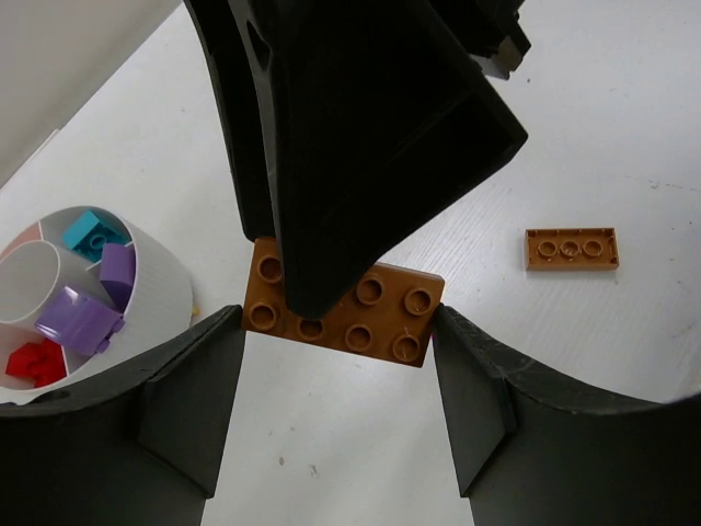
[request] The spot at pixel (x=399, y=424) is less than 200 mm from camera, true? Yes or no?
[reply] no
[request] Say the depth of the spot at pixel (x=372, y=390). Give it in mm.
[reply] about 332 mm
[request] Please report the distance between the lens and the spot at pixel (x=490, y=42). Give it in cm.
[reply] about 10 cm
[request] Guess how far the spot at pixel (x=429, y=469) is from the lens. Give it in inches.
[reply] about 12 in
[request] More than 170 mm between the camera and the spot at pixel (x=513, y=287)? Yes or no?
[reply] yes
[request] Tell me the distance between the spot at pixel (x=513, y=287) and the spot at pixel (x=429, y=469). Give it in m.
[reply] about 0.15 m
